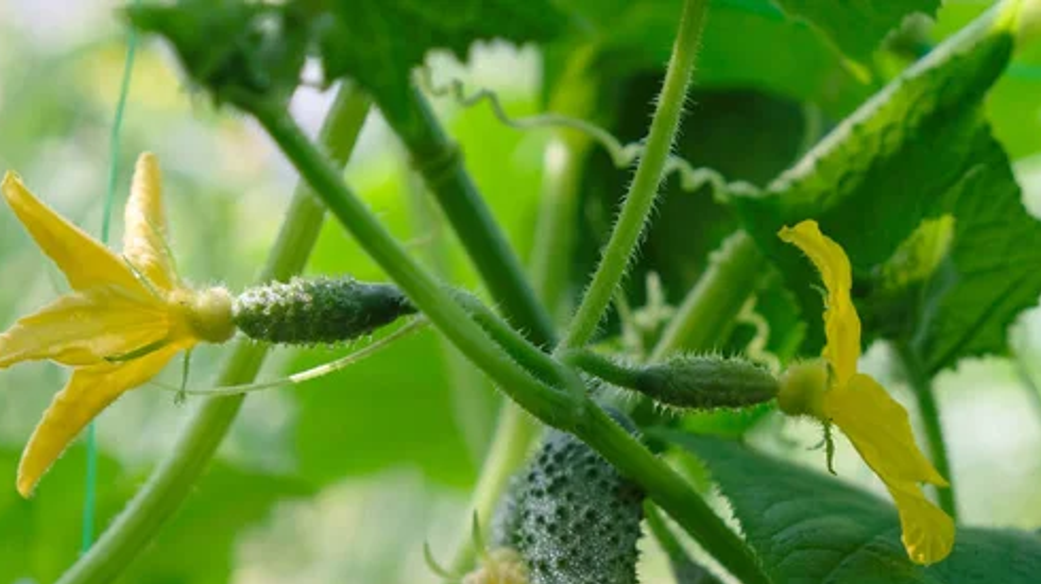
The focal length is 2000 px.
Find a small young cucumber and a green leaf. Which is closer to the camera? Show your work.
Small young cucumber: at (581, 546), depth ~ 31.3 cm
Green leaf: at (880, 166), depth ~ 36.7 cm
Compare the depths: 31.3 < 36.7
Closer: small young cucumber
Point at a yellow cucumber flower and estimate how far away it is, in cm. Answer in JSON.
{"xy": [100, 315], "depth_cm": 29.9}
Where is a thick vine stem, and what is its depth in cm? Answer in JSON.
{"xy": [413, 272], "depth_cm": 29.1}
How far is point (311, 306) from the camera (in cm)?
30.2
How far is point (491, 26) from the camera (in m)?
0.28
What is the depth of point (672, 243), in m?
0.52
